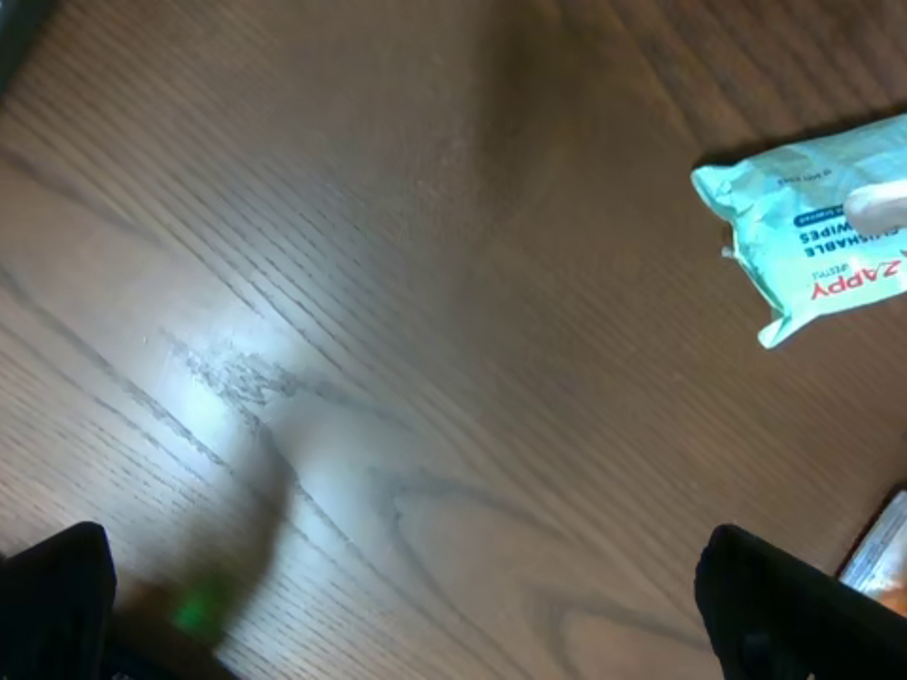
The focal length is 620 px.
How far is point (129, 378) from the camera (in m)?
0.300
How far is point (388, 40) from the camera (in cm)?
25.7
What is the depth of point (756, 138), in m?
0.265
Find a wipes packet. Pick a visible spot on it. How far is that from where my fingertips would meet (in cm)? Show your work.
Where the fingertips would meet: pixel (396, 558), depth ≈ 9.5 cm
Wipes packet: pixel (862, 208), depth ≈ 23.9 cm
Ahead = object depth − fingertip depth = 23.9 − 9.5 = 14.4 cm
Right of the fingertips ≈ 18.2 cm
Down from the fingertips ≈ -8.6 cm
Distance = √(ahead² + right² + down²) = √(14.4² + 18.2² + (-8.6)²) = 24.7 cm
